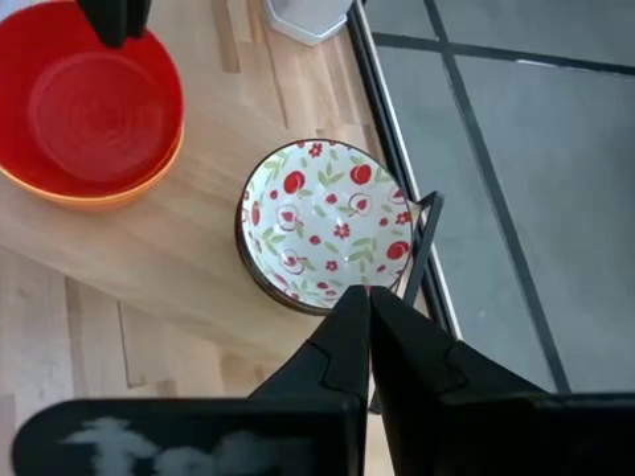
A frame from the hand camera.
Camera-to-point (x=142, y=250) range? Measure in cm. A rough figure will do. 32 cm
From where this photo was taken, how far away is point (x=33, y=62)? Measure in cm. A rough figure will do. 29 cm
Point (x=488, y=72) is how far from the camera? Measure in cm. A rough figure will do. 211 cm
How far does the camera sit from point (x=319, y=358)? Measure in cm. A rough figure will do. 7 cm
